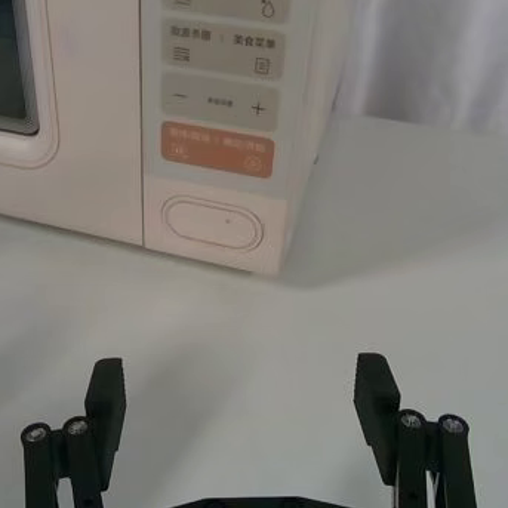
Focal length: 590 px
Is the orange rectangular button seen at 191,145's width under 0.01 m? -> No.
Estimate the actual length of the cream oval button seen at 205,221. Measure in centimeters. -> About 5.5 cm.
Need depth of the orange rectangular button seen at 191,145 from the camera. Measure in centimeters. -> About 29.8 cm.
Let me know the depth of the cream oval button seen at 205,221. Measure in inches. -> About 12.6 in.
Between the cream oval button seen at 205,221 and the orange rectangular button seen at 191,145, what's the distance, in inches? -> About 1.8 in.
